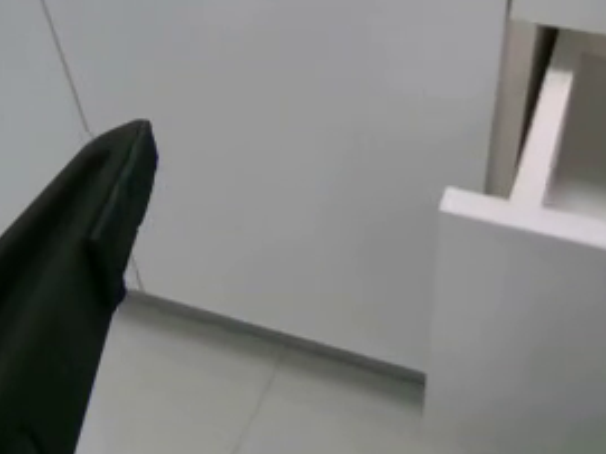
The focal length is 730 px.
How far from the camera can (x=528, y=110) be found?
0.520 m

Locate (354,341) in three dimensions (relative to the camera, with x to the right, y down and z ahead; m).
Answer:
(0.053, 0.114, 0.747)

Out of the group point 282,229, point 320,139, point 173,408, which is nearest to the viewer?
point 320,139

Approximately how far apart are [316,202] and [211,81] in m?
0.136

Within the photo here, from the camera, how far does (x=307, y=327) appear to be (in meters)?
0.762

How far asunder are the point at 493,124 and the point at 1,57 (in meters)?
0.438

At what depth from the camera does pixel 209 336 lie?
35.51 inches

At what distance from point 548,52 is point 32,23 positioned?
0.422m

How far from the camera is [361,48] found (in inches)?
20.44

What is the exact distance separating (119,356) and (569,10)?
66.6 centimetres

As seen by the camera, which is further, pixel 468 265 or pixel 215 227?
pixel 215 227

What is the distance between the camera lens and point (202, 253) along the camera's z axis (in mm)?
749

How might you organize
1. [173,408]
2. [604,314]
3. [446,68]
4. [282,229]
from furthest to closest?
[173,408] > [282,229] > [446,68] > [604,314]

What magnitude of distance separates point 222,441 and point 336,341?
177 millimetres

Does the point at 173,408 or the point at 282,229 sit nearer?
the point at 282,229

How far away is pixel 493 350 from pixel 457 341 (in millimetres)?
20

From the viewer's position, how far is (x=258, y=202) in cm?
66.8

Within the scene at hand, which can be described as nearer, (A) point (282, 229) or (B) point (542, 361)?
(B) point (542, 361)

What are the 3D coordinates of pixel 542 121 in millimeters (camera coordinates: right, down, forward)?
(151, -67, 449)

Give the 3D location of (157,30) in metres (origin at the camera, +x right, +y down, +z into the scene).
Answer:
(-0.113, -0.155, 0.581)

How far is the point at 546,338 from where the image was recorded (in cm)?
37.4

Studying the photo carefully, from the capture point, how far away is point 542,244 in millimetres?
334

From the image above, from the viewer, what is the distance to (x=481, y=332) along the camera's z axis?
0.389 meters
